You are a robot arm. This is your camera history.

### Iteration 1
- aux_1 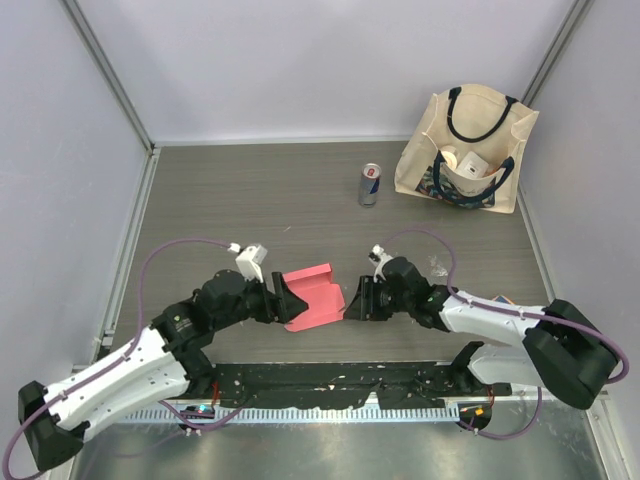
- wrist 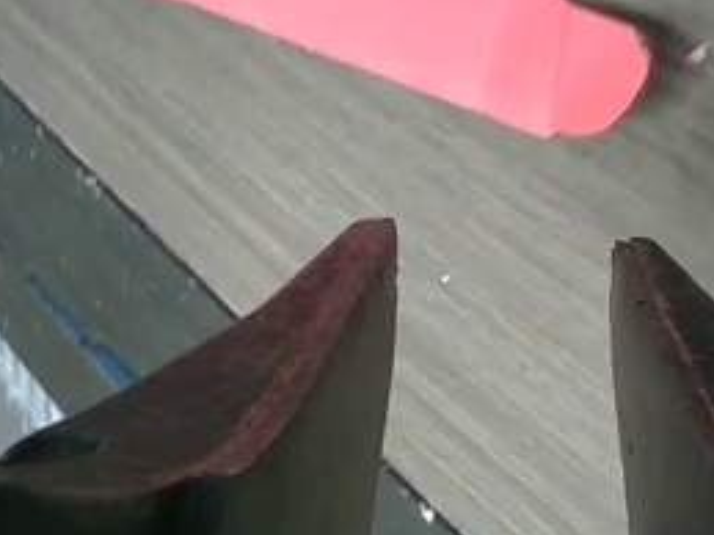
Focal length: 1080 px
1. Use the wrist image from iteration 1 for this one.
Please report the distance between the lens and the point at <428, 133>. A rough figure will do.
Around 20 centimetres.

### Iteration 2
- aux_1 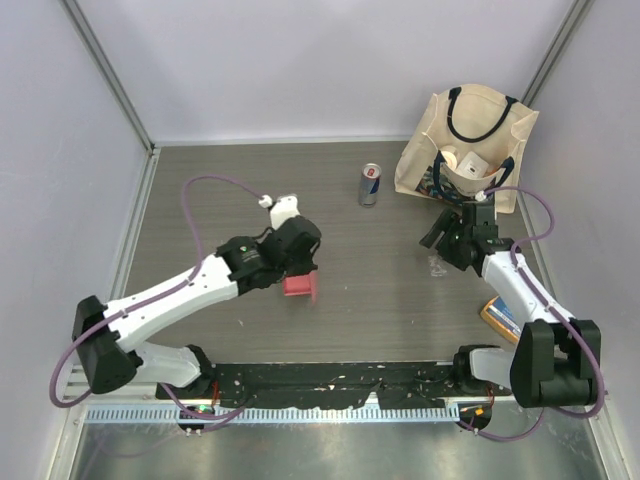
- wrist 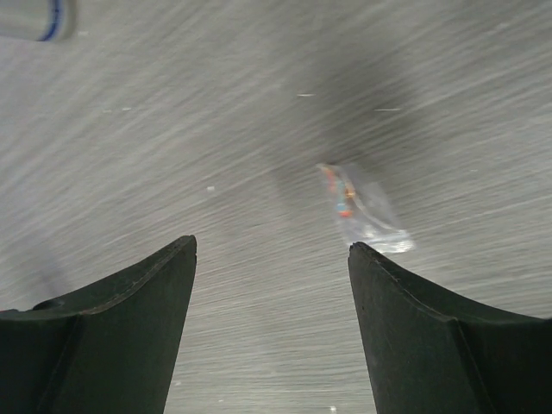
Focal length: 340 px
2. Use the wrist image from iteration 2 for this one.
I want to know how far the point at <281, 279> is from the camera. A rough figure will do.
Around 24 centimetres.
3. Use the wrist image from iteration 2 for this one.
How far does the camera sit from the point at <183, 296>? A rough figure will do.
Around 13 centimetres.
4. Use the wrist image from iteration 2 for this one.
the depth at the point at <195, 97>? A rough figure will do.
Around 23 centimetres.
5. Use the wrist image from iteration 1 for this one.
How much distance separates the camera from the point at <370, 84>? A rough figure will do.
Around 21 centimetres.
